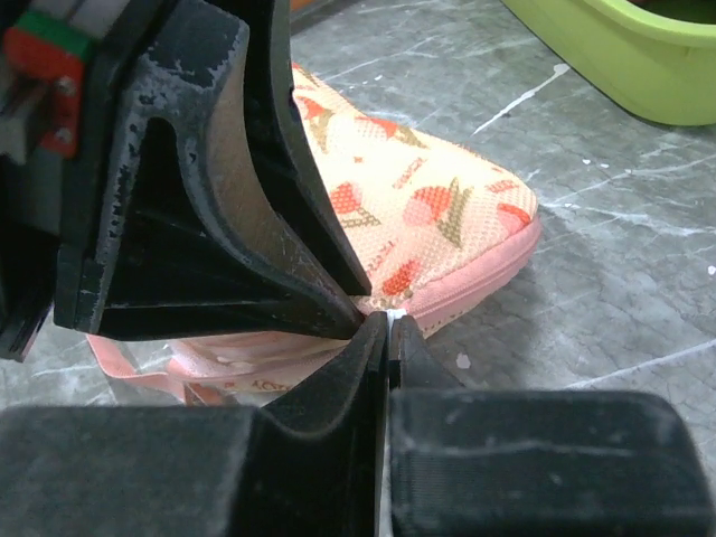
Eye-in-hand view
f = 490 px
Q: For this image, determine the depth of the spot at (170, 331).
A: I'd estimate 5.8 in.
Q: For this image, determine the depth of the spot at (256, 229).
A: I'd estimate 4.2 in.
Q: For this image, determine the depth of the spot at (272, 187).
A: I'd estimate 5.0 in.
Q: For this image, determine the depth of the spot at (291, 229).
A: I'd estimate 5.0 in.
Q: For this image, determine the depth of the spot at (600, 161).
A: I'd estimate 10.8 in.
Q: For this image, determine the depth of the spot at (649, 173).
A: I'd estimate 10.2 in.
